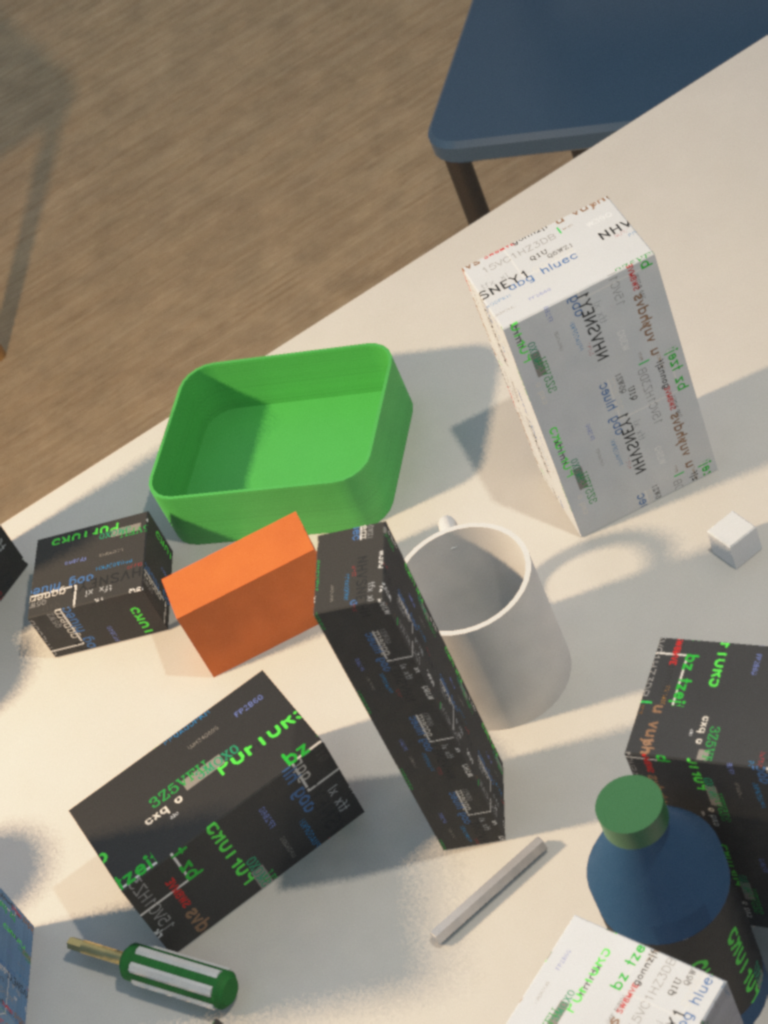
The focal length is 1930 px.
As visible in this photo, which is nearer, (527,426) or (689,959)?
(689,959)

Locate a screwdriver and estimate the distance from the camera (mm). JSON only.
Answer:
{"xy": [168, 972], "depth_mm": 1032}

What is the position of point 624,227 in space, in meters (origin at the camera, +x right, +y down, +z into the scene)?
(0.134, -0.159, 1.075)

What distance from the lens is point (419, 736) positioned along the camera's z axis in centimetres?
97.7

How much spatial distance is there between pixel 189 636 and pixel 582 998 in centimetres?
48.3

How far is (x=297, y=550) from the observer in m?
1.159

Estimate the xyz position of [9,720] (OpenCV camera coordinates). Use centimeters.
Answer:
(-23.8, 13.3, 122.6)

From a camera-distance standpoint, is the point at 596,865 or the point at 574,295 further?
the point at 574,295

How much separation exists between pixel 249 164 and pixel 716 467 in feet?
6.430

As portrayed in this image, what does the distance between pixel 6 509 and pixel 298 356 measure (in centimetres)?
142.2

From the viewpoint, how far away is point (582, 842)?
40.47 inches

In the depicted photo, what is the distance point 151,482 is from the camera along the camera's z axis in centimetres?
126.4

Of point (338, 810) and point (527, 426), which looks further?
point (527, 426)

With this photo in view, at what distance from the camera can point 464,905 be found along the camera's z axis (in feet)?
3.332

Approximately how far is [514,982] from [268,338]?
1.808 metres

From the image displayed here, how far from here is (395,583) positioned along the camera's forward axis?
928 millimetres

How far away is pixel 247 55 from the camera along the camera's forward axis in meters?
3.237

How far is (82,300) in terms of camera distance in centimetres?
291.8
